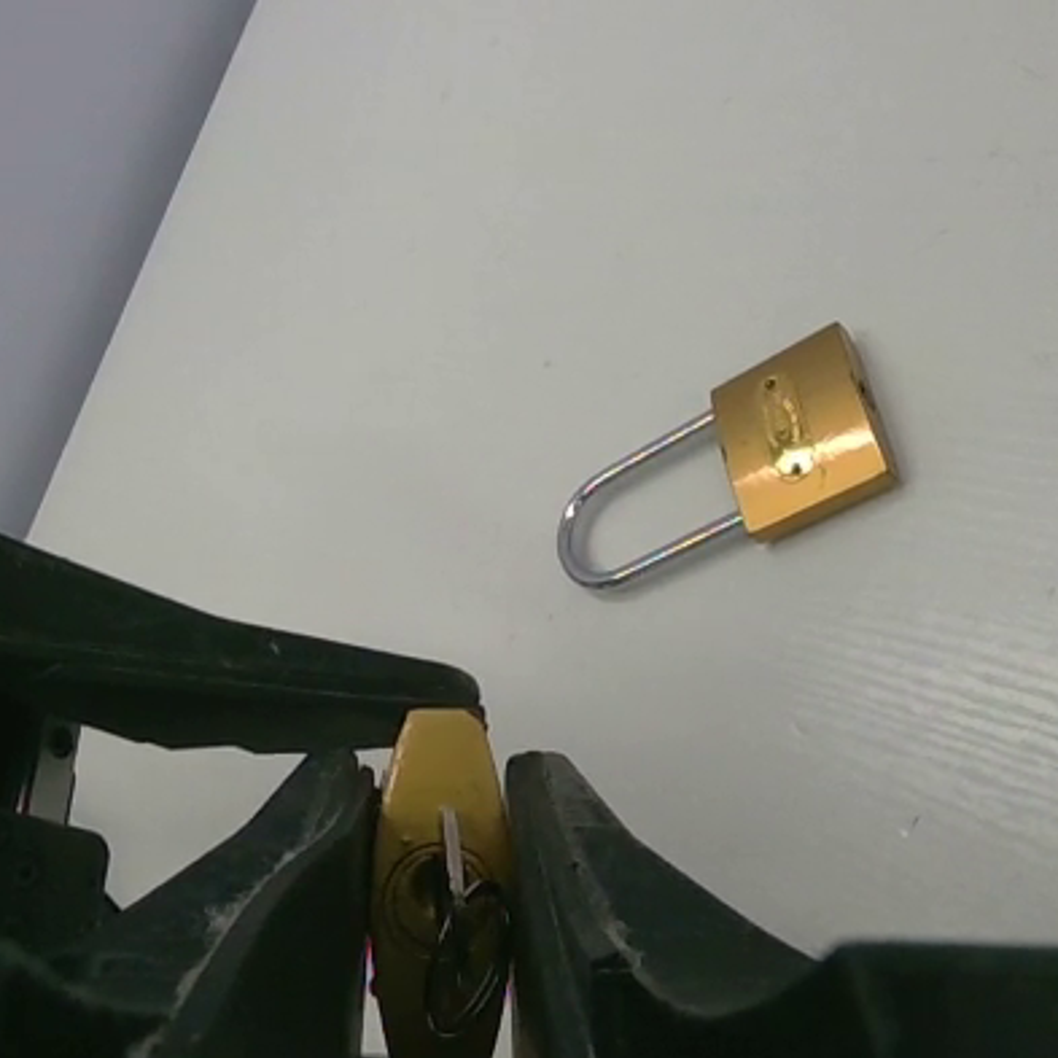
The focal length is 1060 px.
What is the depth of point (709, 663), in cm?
33.0
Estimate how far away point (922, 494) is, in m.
0.299
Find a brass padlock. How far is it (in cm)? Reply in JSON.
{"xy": [800, 424], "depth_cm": 31.4}
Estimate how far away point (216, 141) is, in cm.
69.4
